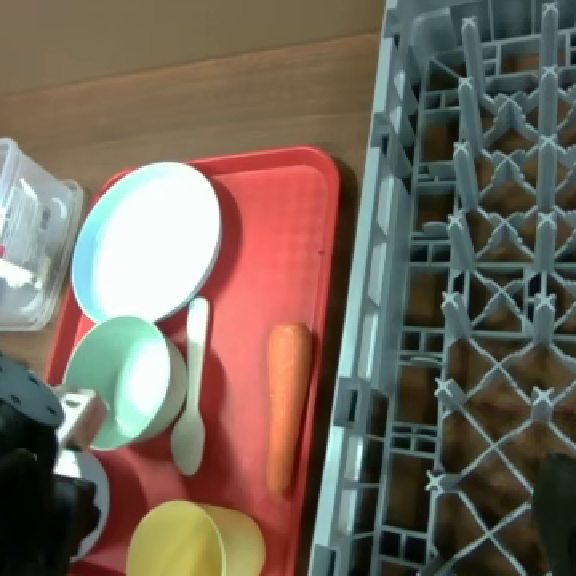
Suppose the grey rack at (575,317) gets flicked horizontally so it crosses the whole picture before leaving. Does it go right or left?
left
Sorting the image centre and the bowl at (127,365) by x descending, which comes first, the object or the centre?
the centre
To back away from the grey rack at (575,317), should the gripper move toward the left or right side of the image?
left
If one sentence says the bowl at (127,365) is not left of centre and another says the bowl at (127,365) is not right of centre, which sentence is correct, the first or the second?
the second
